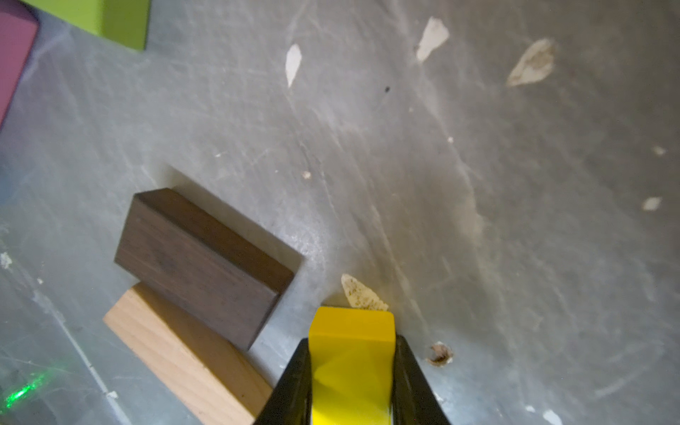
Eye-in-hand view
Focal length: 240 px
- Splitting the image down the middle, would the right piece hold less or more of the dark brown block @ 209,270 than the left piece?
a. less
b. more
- a
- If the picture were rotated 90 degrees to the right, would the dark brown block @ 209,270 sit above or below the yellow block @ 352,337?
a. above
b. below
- a
